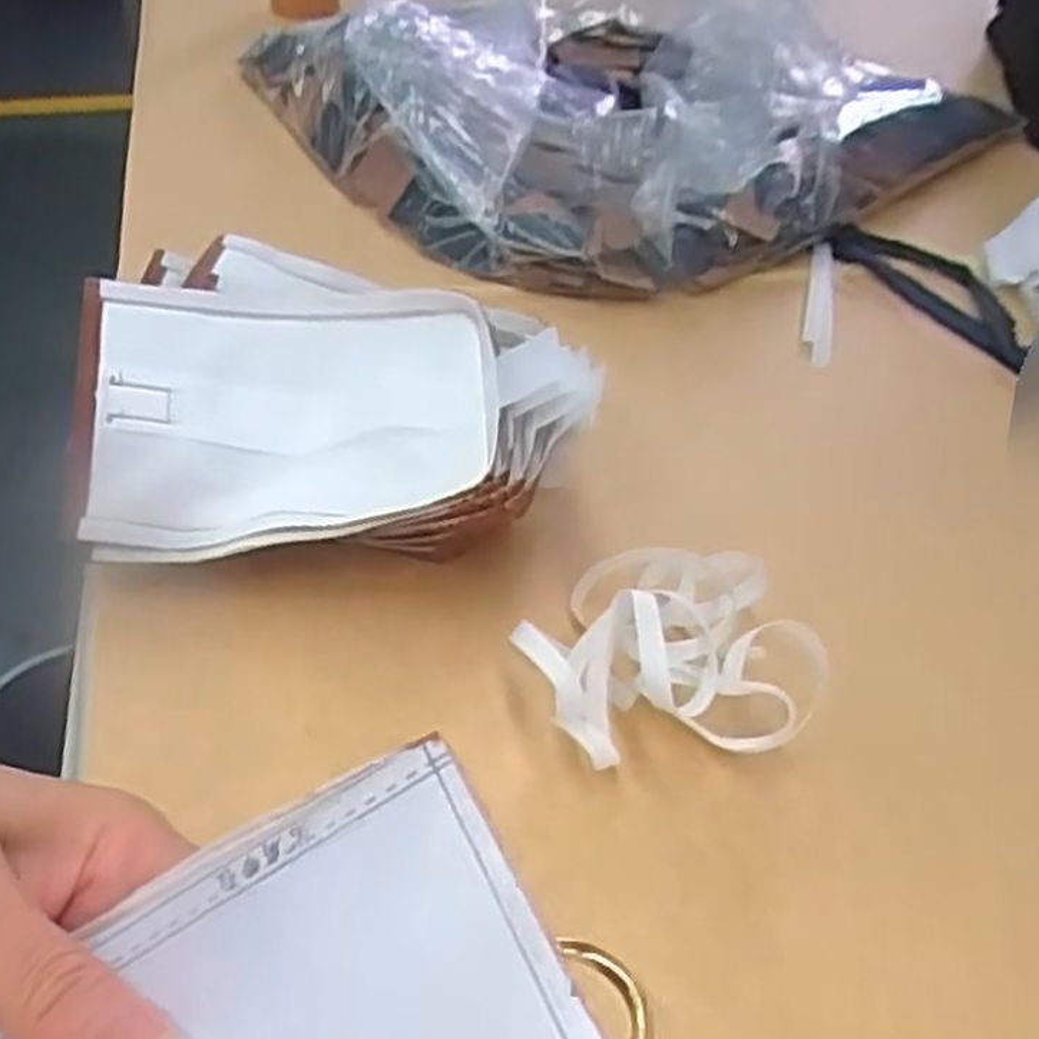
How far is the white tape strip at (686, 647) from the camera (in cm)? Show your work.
Endpoints: (512, 647), (824, 649)
True size ≈ 12.1 cm
Size in pixels = √((824 − 512)² + (649 − 647)²) = 312 px
Focal length ≈ 1070 px
Distance = focal length × true size ÷ size in pixels = 1070 × 12.1 ÷ 312 = 41.5 cm
